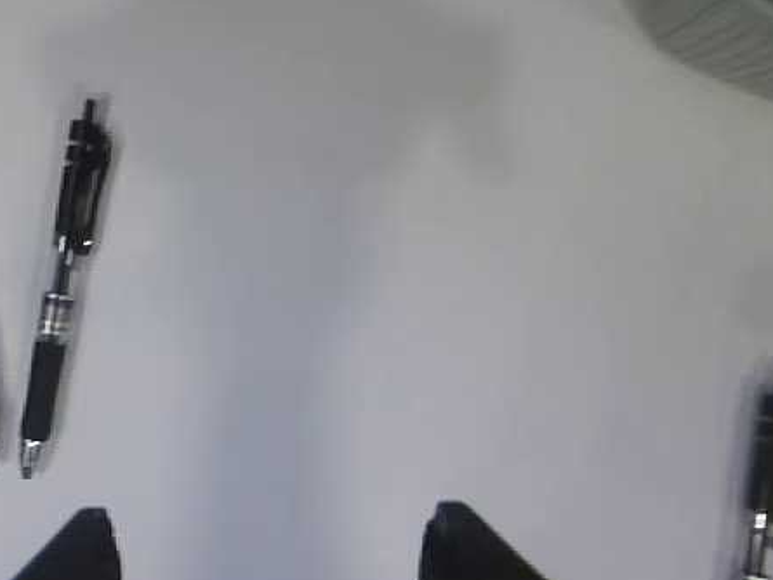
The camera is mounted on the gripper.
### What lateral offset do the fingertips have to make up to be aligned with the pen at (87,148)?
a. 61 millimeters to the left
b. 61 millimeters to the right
a. 61 millimeters to the left

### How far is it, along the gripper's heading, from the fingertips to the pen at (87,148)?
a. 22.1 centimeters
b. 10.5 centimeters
a. 22.1 centimeters

